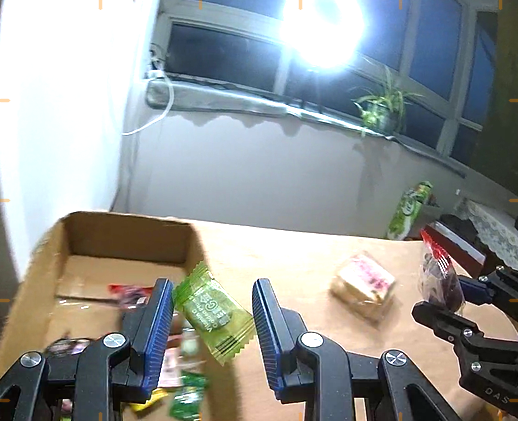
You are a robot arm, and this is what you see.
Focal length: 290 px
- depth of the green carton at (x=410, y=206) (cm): 110
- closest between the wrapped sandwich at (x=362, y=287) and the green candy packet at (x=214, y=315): green candy packet
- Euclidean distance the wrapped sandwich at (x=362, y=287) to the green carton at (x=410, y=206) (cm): 92
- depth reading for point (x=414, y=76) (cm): 173
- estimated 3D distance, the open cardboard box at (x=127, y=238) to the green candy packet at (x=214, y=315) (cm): 25
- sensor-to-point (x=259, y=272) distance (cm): 39
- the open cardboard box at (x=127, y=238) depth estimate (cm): 32
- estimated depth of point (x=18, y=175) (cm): 16
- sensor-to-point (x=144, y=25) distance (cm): 62
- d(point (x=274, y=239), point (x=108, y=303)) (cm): 29
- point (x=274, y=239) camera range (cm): 48
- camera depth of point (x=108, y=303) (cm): 26
